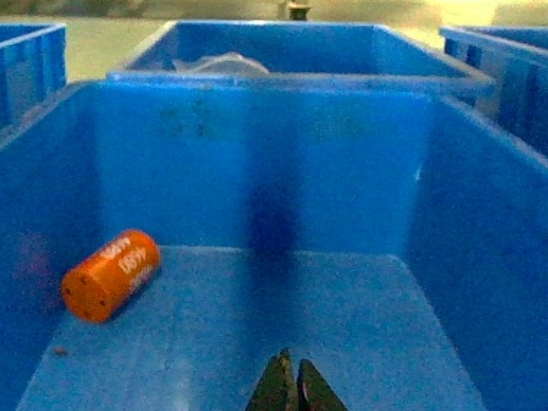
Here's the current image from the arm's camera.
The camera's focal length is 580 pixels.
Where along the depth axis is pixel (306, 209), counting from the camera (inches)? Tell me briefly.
Around 21.2 in.
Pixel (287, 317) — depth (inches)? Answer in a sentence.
I'd say 18.2 in.
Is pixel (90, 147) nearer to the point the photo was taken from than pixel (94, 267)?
no
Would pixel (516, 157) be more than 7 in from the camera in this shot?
yes
